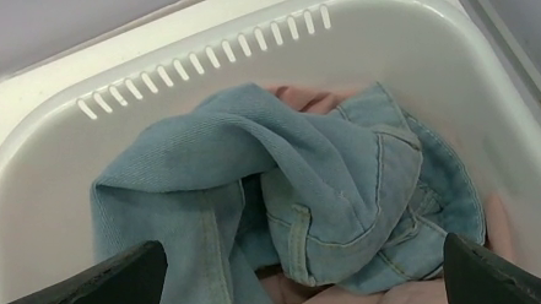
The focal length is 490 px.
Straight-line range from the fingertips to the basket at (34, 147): 26 centimetres.
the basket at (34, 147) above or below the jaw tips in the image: Above.
